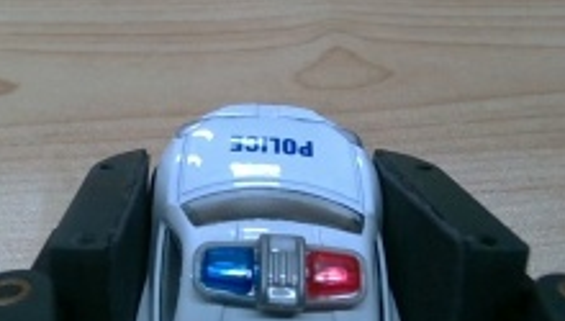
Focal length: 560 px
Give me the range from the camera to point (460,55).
Around 134 millimeters.

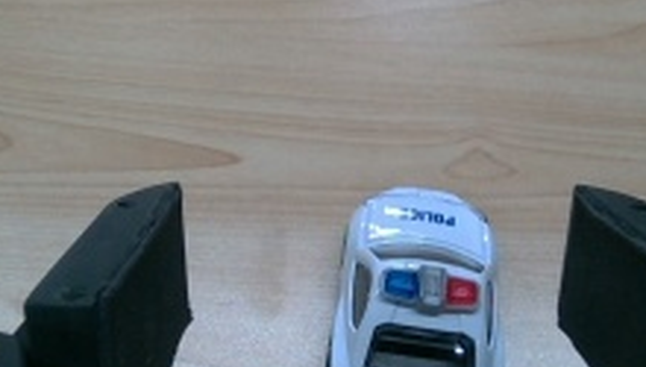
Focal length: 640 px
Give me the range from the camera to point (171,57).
Around 215 millimeters.

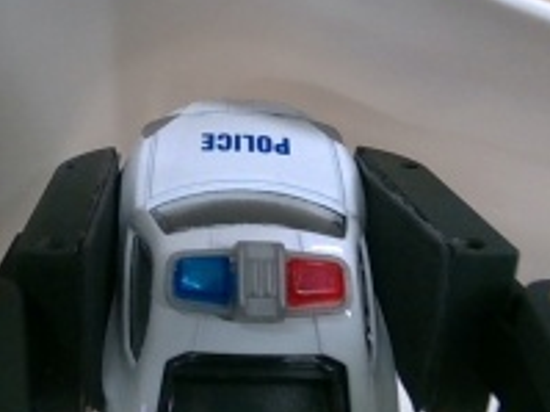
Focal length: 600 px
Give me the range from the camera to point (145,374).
Around 77 millimeters.

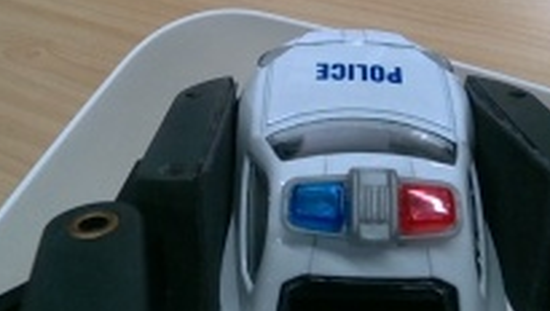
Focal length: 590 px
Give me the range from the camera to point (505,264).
Around 83 millimeters.

